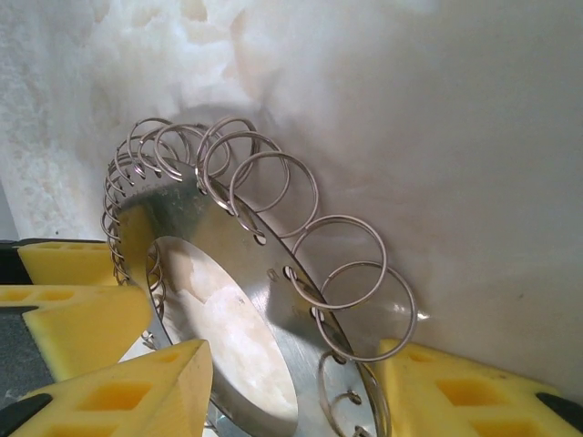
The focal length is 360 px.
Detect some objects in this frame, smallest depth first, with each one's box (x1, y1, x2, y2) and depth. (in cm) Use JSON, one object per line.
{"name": "metal wire ring", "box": [229, 151, 319, 239], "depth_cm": 9.7}
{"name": "metal wire ring", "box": [317, 351, 362, 437], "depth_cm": 10.2}
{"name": "metal wire ring", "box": [195, 117, 260, 183], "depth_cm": 11.4}
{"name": "metal wire ring", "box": [183, 124, 231, 178], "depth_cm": 11.5}
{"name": "metal wire ring", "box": [135, 130, 179, 178], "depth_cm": 11.8}
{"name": "metal wire ring", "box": [153, 124, 204, 181], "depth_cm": 12.6}

